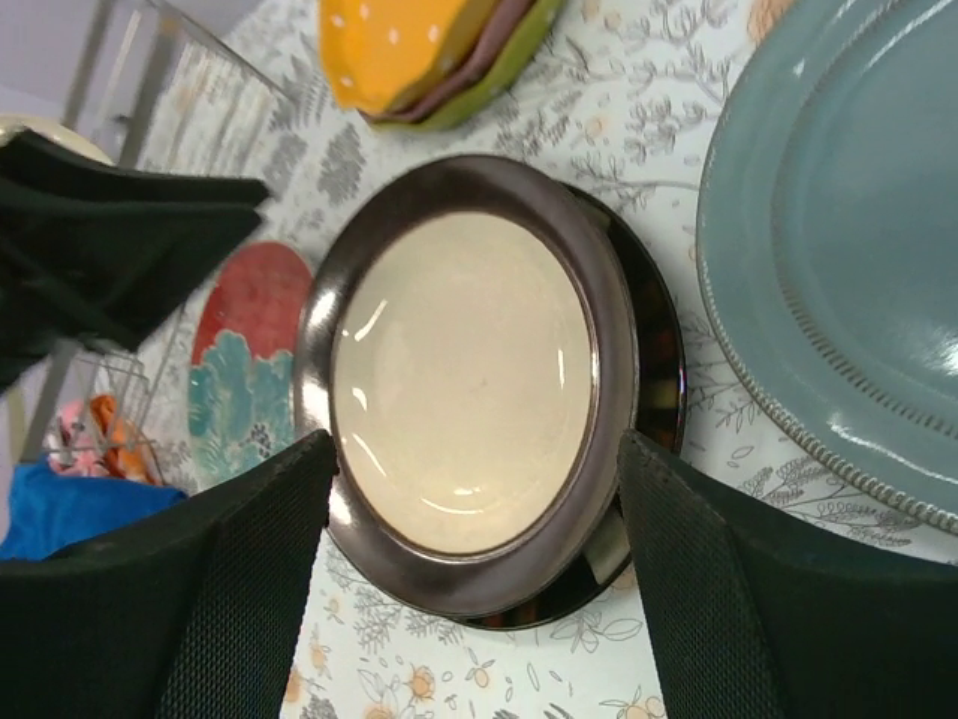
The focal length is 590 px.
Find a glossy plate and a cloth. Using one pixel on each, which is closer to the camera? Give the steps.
Glossy plate: at (481, 583), depth ≈ 27.1 cm
Cloth: at (57, 510), depth ≈ 56.1 cm
Comparison: 27.1 < 56.1
Closer: glossy plate
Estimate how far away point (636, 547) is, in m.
0.131
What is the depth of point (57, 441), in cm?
63.8
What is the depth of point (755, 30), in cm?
24.4
